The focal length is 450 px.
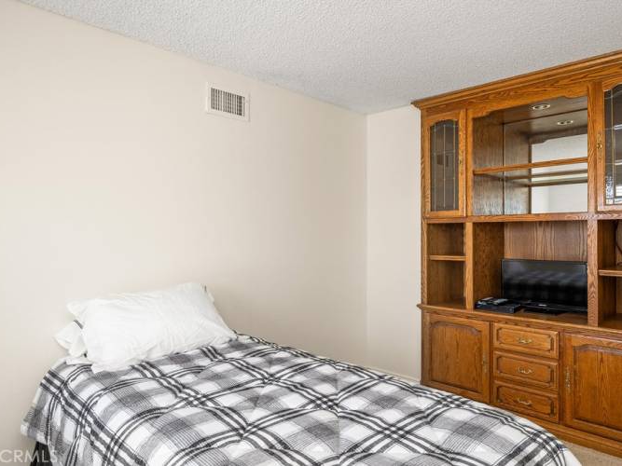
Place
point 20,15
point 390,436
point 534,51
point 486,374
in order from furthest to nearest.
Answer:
point 486,374 > point 534,51 > point 20,15 > point 390,436

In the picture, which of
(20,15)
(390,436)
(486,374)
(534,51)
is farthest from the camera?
(486,374)

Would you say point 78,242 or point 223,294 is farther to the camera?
point 223,294

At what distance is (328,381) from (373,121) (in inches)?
112

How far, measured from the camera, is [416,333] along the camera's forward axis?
3835 millimetres

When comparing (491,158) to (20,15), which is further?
(491,158)

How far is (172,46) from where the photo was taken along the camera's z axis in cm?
276

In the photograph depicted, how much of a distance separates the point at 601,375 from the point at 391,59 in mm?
2402

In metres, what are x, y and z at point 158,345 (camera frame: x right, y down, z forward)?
(-0.74, 0.55, 2.23)

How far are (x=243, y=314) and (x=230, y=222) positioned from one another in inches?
26.2

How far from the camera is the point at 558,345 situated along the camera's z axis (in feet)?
9.46

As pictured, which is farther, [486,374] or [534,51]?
[486,374]

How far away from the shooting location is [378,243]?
4133 mm

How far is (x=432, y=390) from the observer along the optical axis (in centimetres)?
180

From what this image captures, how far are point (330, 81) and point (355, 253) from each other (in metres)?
1.55

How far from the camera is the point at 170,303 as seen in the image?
241cm

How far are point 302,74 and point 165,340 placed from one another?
6.58 feet

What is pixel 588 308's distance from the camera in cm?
278

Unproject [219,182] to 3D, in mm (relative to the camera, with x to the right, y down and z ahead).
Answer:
(-620, -347, 3087)

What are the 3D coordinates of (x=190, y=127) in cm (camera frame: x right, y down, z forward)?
(-77, -68, 293)

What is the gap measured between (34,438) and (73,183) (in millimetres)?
1273

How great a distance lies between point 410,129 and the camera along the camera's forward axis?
3.88 metres

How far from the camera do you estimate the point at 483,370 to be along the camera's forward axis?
3243 millimetres
